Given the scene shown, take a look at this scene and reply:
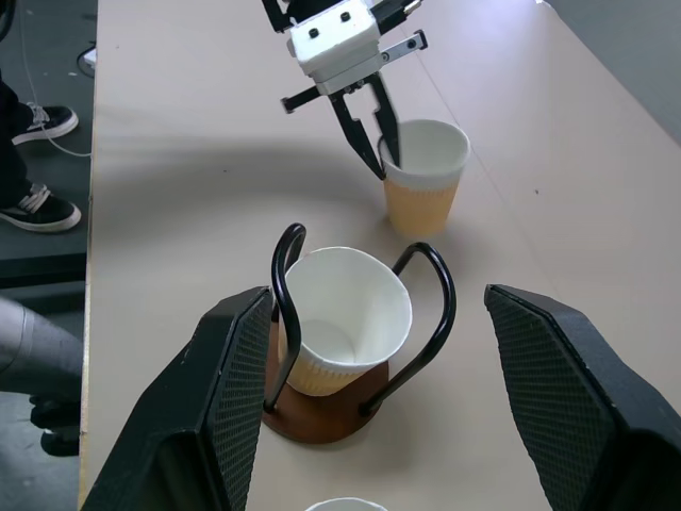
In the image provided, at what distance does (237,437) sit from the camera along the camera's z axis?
0.237 feet

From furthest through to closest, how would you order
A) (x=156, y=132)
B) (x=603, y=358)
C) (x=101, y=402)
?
(x=156, y=132) → (x=101, y=402) → (x=603, y=358)

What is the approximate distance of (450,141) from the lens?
1.187 ft

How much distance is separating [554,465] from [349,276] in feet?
0.644

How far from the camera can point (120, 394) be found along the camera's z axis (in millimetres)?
263

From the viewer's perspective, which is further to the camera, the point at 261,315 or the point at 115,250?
the point at 115,250

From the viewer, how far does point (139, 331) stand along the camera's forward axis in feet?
0.944

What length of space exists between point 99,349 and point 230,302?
233 millimetres

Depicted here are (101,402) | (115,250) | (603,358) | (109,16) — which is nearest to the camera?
(603,358)

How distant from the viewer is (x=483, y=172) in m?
0.482

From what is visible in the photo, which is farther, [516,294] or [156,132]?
[156,132]

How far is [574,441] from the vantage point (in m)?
0.067

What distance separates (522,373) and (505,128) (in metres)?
0.530

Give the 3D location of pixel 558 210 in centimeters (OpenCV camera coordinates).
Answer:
(25.8, -5.3, 47.9)

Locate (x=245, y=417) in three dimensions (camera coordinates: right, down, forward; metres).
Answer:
(-0.016, 0.030, 0.077)

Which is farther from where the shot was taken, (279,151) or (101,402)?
(279,151)

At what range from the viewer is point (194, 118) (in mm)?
416

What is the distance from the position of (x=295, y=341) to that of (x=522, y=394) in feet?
0.394

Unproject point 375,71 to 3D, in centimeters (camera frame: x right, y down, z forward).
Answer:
(2.7, -12.2, 27.7)

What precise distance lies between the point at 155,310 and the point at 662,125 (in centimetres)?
73.6

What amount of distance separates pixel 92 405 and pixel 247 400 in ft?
0.757

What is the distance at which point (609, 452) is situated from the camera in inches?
2.36

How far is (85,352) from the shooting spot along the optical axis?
0.272 m
